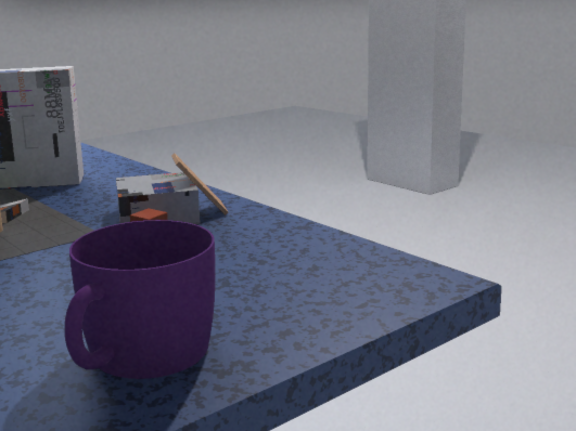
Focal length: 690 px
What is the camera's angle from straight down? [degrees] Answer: 72°
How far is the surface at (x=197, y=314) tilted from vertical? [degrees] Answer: 5°
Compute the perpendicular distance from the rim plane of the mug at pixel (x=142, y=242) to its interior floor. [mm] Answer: 71 millimetres
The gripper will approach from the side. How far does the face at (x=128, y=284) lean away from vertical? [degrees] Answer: 1°
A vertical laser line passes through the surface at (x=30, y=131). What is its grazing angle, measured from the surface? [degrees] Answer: 0°
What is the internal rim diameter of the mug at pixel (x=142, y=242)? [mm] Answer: 91 millimetres
